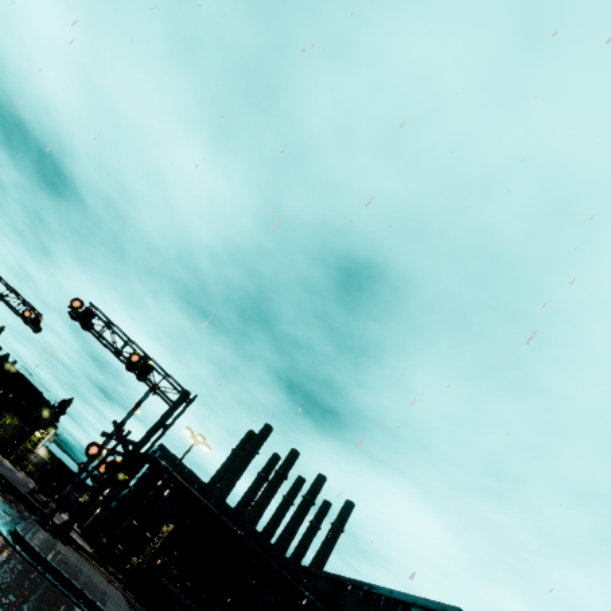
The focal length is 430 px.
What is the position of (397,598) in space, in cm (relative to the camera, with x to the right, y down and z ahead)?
(945, 3159, 4669)

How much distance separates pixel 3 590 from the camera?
20.8 feet

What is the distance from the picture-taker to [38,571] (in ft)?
31.7

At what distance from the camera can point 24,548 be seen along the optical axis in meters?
10.1

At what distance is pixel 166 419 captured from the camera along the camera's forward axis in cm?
2182

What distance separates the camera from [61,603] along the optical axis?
879cm

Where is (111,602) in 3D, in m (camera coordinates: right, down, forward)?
(-6.36, 9.61, 12.99)

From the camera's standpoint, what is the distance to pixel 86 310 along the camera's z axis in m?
21.3

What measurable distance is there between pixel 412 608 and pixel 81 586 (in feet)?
150

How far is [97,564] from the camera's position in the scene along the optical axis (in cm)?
2089

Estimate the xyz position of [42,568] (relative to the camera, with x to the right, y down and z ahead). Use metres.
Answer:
(-6.72, 6.68, 10.02)

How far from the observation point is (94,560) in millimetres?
22776

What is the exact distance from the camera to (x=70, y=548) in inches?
723
